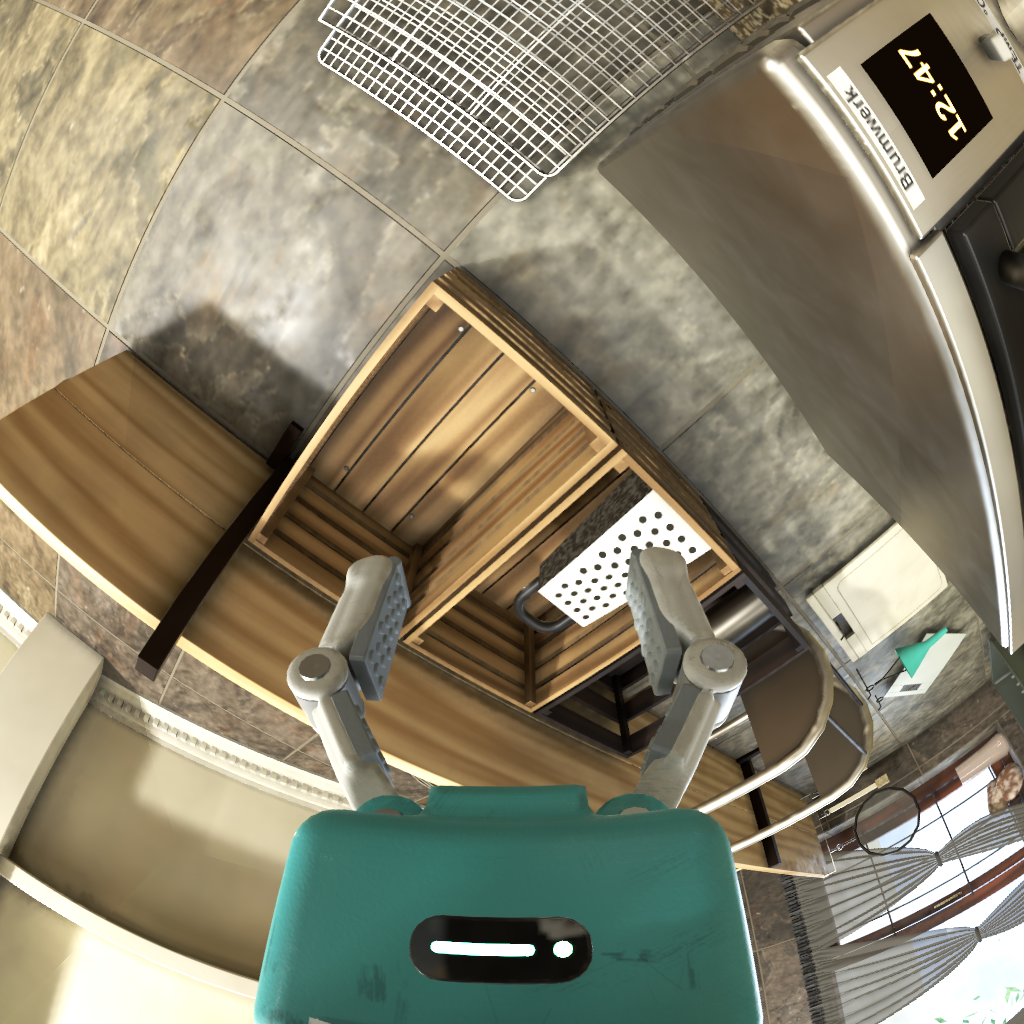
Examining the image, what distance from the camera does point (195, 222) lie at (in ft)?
1.604

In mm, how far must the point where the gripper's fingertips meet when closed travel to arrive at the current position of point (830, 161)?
189

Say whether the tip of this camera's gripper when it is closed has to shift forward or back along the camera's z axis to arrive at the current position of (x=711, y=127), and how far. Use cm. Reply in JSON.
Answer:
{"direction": "forward", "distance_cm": 5.5}

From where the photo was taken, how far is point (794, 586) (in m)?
0.812

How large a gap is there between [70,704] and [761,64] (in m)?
1.556

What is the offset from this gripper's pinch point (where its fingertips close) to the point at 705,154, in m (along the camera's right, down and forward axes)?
(0.105, -0.214, 0.088)

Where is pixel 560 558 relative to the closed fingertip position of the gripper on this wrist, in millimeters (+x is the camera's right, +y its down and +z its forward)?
(60, 40, 502)

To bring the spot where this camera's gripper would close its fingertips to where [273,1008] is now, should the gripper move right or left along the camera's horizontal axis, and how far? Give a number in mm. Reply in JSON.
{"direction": "left", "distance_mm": 26}

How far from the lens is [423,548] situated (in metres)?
0.747

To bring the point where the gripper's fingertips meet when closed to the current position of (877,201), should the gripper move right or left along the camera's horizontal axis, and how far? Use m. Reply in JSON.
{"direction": "right", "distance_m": 0.136}

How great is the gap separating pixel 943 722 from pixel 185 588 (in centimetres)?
209.5

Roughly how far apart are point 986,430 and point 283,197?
706mm

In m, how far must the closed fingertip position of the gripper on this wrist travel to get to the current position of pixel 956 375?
0.223

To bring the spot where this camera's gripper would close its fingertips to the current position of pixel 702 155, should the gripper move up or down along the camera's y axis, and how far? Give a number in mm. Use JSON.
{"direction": "up", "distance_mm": 217}

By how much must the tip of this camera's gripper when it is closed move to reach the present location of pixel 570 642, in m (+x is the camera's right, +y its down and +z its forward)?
(0.087, 0.178, 0.608)

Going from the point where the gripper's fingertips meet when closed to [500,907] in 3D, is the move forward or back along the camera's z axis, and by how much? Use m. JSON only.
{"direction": "back", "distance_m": 0.077}

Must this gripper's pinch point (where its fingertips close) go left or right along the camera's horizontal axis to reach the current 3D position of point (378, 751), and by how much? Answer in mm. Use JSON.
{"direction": "left", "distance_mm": 24}

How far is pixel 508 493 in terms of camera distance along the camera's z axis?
1.968 ft

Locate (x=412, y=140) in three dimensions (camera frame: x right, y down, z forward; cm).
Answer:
(-11.6, -43.4, 45.7)

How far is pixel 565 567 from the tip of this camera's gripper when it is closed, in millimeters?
478
